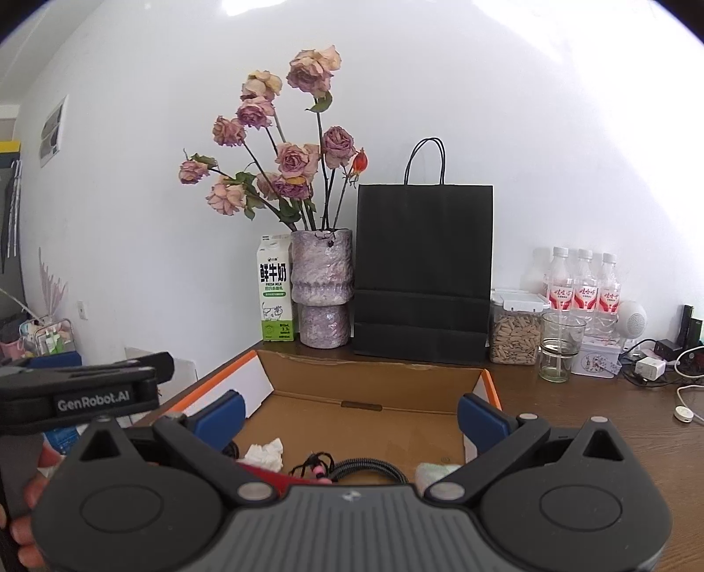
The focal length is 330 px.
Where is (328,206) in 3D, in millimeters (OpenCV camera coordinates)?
(-48, -227, 639)

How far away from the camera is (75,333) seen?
1.252 m

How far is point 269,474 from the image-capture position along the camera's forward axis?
22.9 cm

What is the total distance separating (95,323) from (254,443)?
1.321 metres

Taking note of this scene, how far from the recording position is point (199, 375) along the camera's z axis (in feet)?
3.253

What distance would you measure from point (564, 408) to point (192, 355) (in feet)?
3.341

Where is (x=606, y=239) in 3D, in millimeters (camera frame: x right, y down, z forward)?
(556, -172, 540)

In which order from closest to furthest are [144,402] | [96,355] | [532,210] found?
[144,402]
[532,210]
[96,355]

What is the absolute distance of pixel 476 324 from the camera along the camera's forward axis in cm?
57.1

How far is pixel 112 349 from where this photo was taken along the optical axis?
3.770 ft

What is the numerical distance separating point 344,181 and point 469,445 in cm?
55.0

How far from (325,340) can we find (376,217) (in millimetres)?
275

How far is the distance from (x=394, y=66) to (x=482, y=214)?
1.363 ft

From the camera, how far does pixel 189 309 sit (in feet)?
3.047

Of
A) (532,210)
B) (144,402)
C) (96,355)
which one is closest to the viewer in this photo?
(144,402)

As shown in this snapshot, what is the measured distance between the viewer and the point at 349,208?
2.231ft

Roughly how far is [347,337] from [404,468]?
40.8 centimetres

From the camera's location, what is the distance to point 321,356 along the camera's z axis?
65.6cm

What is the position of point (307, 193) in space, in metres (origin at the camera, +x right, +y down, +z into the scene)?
(-0.081, -0.221, 0.552)

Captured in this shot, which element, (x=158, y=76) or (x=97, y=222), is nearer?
(x=158, y=76)

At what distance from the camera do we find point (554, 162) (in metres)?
0.538

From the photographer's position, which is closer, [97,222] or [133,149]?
[133,149]
